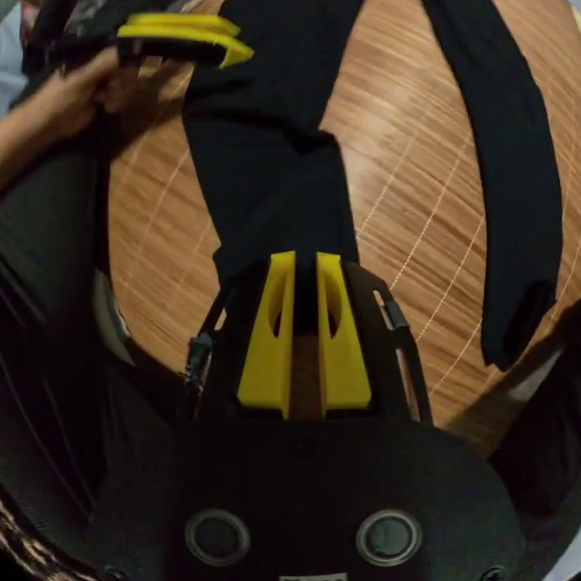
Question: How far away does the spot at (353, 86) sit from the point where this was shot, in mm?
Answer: 226 millimetres.

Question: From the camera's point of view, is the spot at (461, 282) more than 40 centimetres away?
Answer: No.

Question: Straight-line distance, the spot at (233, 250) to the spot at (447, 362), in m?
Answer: 0.322 metres.

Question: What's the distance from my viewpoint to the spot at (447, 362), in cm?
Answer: 27.5 centimetres.

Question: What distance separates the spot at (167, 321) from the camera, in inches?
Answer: 12.1 inches.

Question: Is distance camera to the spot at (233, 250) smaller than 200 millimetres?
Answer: No.

